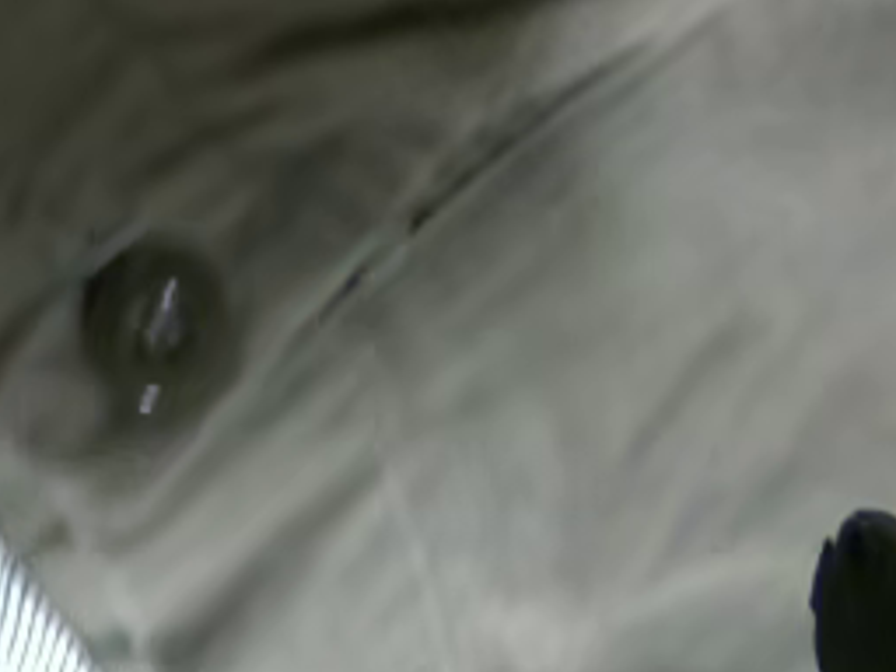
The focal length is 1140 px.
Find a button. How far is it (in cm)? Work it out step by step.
Pixel: (152, 316)
Opposite edges: (89, 356), (230, 314)
Span in pixels = sqrt((230 - 89)^2 + (356 - 314)^2) = 147 px
Physical span ≈ 1.6 cm
Depth = focal length * physical span / span in pixels = 1140 * 1.6 / 147 = 12.4 cm
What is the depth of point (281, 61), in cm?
12.9
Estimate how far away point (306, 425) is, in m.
0.140
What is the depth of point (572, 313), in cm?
15.9
